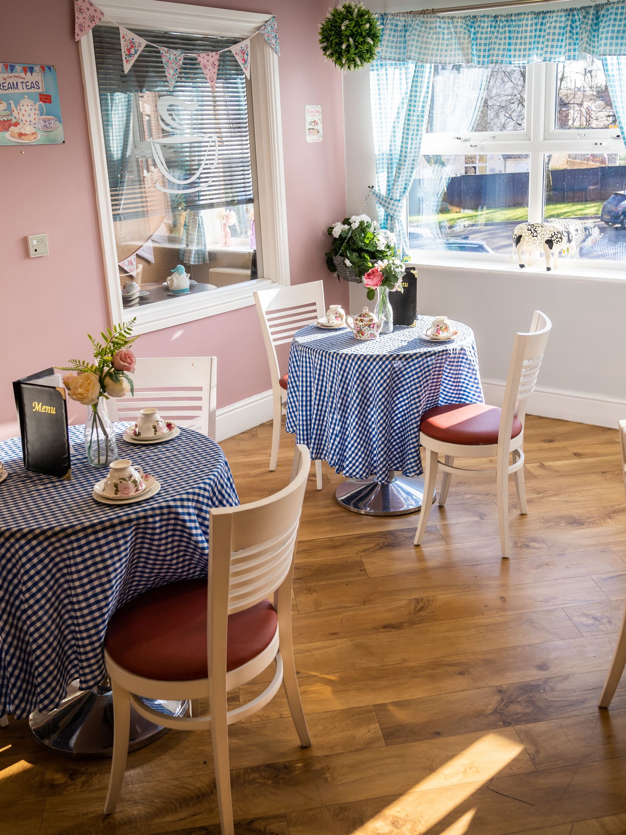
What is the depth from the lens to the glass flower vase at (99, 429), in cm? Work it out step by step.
Edge pixels: (98, 400), (108, 465)
Real size across the line of sight ≈ 18.9 cm
Size in the image = √((108 − 98)² + (465 − 400)²) = 66 px
Focal length ≈ 840 px
Depth = focal length × real size / size in the image = 840 × 18.9 / 66 = 240.5 cm
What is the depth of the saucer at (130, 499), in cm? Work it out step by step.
Edge pixels: (92, 493), (160, 488)
Real size across the line of sight ≈ 17.7 cm
Size in the image = √((160 − 92)² + (493 − 488)²) = 68 px
Depth = focal length × real size / size in the image = 840 × 17.7 / 68 = 218.6 cm
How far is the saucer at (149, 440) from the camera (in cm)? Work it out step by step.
Edge pixels: (122, 435), (179, 432)
Real size across the line of sight ≈ 17.5 cm
Size in the image = √((179 − 122)² + (435 − 432)²) = 57 px
Depth = focal length × real size / size in the image = 840 × 17.5 / 57 = 257.9 cm
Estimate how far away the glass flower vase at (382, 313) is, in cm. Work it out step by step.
Edge pixels: (380, 286), (386, 334)
Real size across the line of sight ≈ 21.7 cm
Size in the image = √((386 − 380)² + (334 − 286)²) = 48 px
Depth = focal length × real size / size in the image = 840 × 21.7 / 48 = 379.8 cm
